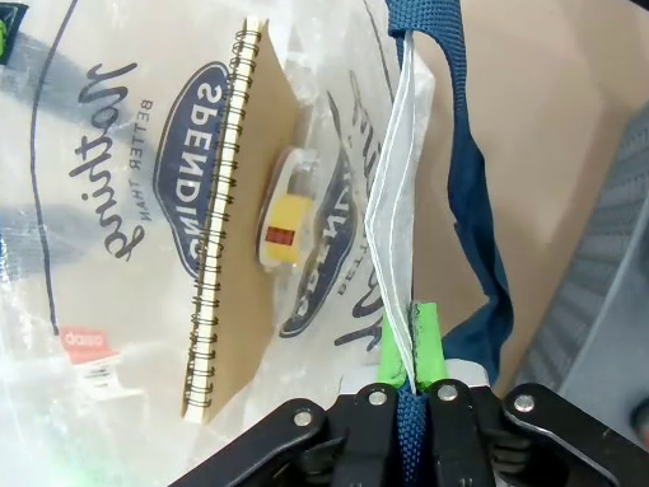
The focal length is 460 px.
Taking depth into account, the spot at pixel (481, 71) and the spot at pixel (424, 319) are 26 centimeters apart.
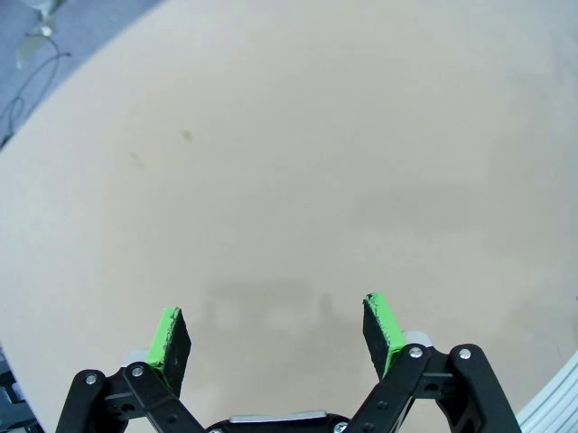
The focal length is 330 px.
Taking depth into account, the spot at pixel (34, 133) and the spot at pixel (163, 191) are 23 centimeters apart.
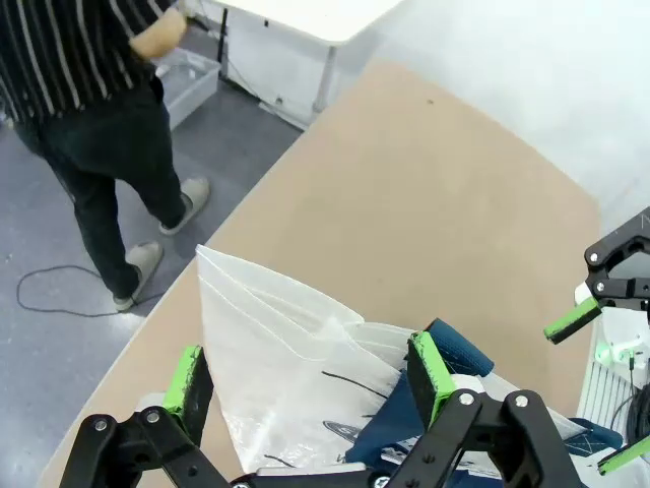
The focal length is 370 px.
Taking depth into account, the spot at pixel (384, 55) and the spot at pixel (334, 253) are 117 centimeters apart.
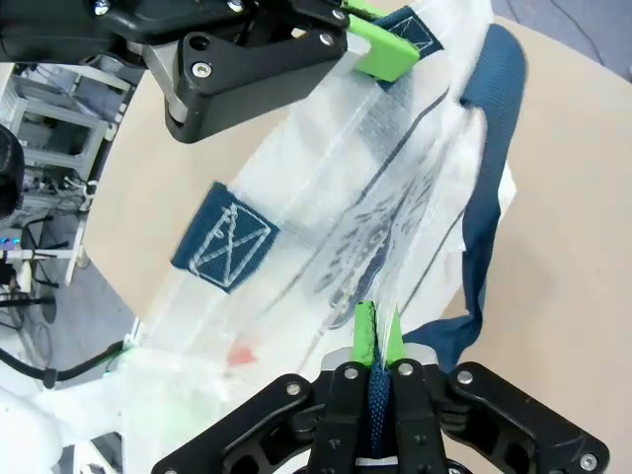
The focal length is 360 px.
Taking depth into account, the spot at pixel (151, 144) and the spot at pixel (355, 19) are 42 centimeters apart.
